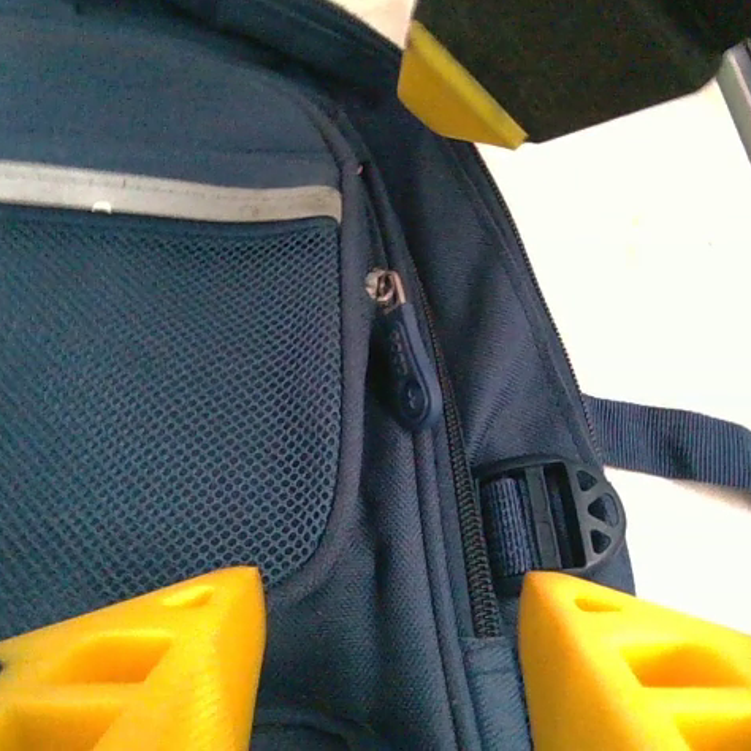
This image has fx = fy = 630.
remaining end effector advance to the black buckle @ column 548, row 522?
2.0 inches
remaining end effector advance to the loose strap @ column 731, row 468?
4.1 inches
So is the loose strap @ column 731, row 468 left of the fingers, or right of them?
right
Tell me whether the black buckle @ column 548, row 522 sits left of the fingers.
no
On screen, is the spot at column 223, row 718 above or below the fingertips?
below
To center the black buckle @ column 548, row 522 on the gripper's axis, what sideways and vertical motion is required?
right by 1.5 inches, then down by 1.1 inches
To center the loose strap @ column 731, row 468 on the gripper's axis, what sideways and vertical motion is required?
right by 4.4 inches, then down by 1.8 inches
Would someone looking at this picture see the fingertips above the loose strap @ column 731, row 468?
no
